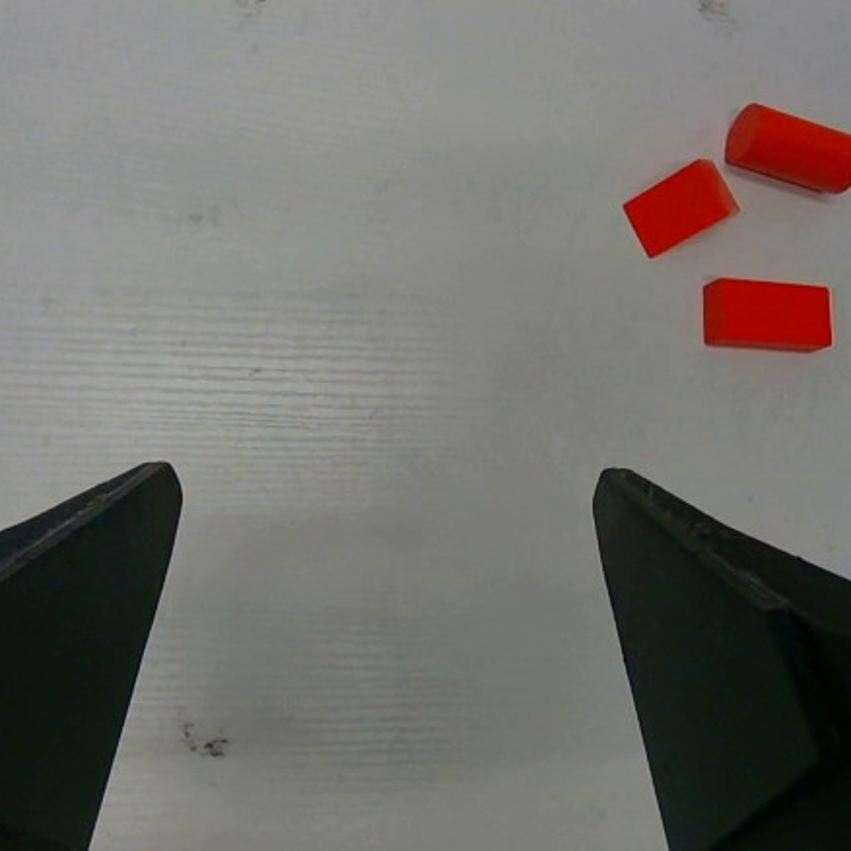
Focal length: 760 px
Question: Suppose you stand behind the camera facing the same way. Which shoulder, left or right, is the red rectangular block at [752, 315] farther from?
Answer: Left.

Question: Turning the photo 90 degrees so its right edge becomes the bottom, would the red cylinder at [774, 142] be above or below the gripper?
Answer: Below.

